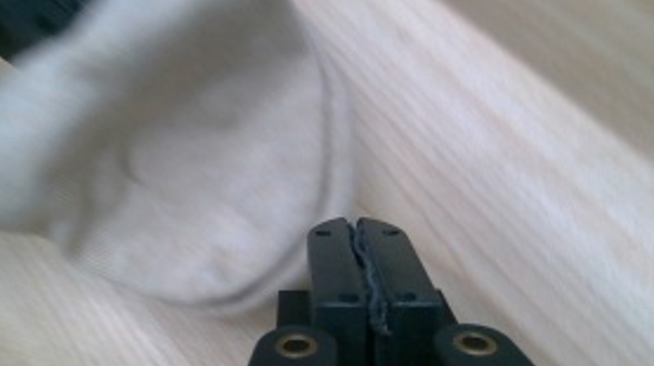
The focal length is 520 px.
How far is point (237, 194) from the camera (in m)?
0.11
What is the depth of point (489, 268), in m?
0.13
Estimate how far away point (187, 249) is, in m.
0.12
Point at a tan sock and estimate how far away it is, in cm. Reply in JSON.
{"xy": [145, 192], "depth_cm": 12.1}
